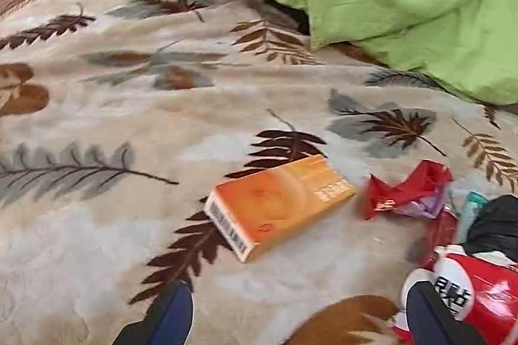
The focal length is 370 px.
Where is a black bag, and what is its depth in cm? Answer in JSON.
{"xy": [502, 231], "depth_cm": 23.0}
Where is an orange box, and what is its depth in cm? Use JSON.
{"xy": [277, 203], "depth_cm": 23.5}
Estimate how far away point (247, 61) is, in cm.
41.2
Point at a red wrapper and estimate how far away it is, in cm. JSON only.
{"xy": [403, 188], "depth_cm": 29.6}
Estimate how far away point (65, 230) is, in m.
0.19
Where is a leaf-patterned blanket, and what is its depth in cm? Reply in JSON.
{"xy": [1, 245], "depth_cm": 16.3}
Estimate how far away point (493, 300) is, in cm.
18.5
